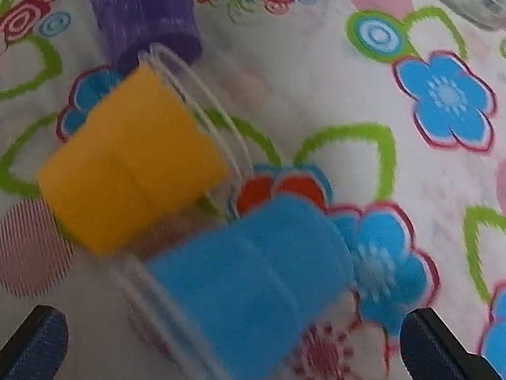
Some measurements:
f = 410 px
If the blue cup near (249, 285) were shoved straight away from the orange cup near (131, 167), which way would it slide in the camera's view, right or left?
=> right
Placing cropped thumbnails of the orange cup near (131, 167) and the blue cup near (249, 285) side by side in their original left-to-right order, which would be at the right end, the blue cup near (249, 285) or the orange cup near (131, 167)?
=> the blue cup
